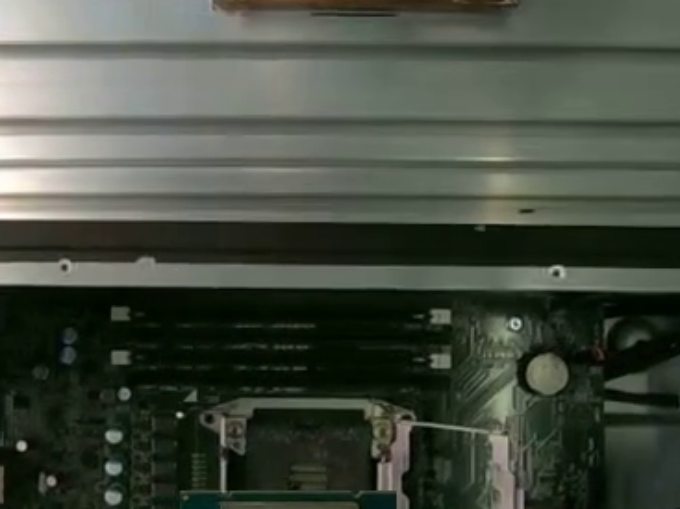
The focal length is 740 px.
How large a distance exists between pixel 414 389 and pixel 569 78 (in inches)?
7.30

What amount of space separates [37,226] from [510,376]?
0.242 metres

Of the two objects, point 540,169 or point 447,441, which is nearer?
point 447,441

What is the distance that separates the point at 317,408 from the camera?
0.347m

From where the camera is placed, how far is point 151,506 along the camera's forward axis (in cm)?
33.3

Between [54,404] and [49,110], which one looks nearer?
[54,404]

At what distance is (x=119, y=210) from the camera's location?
370 mm

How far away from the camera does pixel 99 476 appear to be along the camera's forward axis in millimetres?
332

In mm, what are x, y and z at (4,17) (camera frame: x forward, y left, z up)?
(373, 175, 124)

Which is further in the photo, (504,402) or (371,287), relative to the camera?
(504,402)

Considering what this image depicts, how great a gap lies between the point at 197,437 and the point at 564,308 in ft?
0.612

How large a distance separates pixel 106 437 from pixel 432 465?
15.6 cm

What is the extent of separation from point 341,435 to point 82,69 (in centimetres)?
22.9

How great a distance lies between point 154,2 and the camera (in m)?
0.384

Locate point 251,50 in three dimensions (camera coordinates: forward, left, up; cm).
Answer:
(38.8, 4.7, 10.6)

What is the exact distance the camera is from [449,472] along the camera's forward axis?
0.354 m

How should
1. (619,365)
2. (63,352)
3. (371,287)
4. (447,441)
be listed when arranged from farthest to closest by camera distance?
(619,365) → (447,441) → (63,352) → (371,287)

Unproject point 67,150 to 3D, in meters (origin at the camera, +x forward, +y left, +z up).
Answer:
(0.369, 0.140, 0.054)

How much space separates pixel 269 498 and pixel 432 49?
295 millimetres

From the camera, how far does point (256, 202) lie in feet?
1.248

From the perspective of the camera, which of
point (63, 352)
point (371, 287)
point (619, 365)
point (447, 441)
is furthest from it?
point (619, 365)

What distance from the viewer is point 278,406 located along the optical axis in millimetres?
345

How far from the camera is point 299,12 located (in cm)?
39.4
